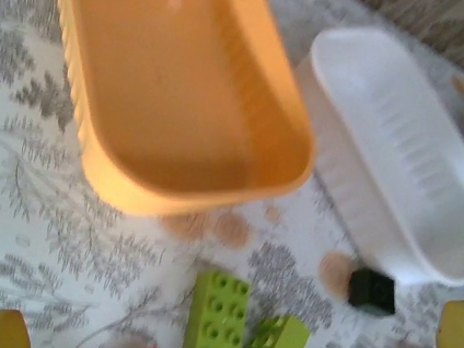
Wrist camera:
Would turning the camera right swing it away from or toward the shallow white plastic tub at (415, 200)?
toward
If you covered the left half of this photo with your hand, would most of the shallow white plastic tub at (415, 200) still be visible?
yes
